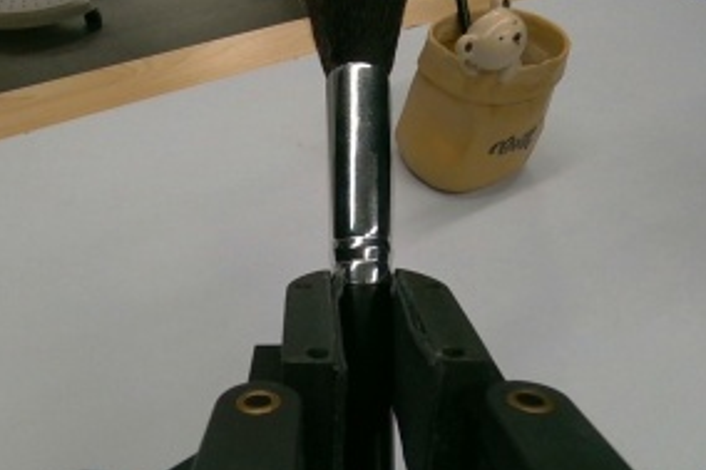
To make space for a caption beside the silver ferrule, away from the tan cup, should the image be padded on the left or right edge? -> left
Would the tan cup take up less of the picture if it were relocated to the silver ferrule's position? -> no
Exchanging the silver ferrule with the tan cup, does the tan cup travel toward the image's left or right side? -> left
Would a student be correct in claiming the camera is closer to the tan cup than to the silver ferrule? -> no
